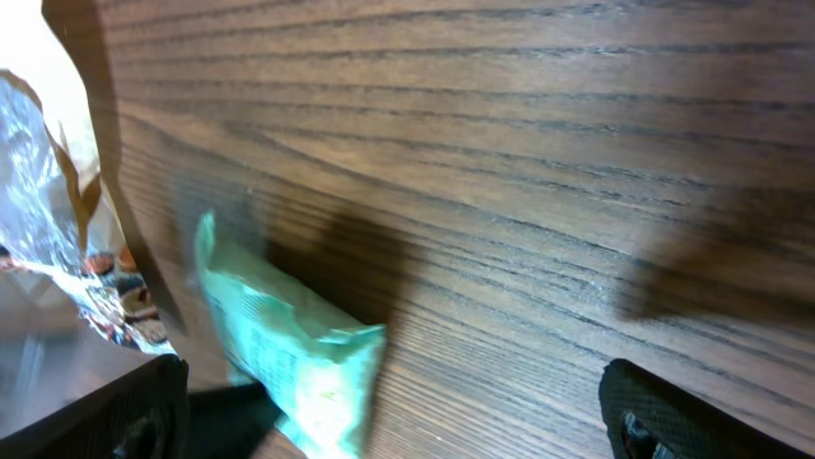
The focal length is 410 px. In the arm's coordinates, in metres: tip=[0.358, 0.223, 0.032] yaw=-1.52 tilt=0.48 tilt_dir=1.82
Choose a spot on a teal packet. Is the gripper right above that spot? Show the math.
Teal packet: at (298, 344)
Going straight down, the gripper lands at: (463, 286)
Error right in the picture: about -0.047 m
Error up in the picture: about -0.026 m
Picture right, in the arm's axes = (cos(yaw), sin(yaw)) = (cos(-1.52), sin(-1.52)) = (0.051, -0.999)
Picture up, in the arm's axes = (-sin(yaw), cos(yaw)) = (0.999, 0.051)
Move = error right * picture right + error up * picture up = -0.047 * (0.051, -0.999) + (-0.026) * (0.999, 0.051) = (-0.028, 0.046) m
New position = tip + move = (0.358, 0.223) + (-0.028, 0.046) = (0.330, 0.269) m
Length of the move = sqrt((-0.028)^2 + 0.046^2) = 0.054 m
Lined up (within 0.02 m)? 0.054 >= 0.02, so no
